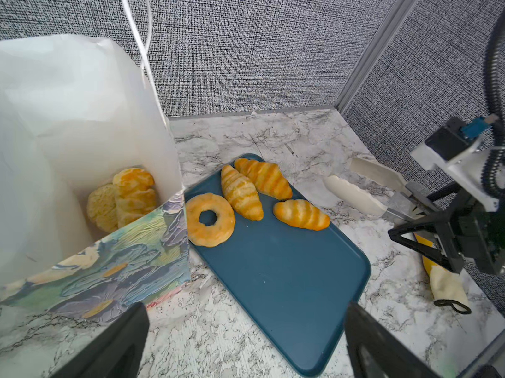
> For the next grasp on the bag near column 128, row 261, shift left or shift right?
Left
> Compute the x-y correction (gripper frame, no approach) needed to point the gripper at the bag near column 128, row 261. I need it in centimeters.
Left: 9.2 centimeters / down: 3.6 centimeters
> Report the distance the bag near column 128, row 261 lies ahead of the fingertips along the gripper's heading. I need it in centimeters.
7.0 centimeters
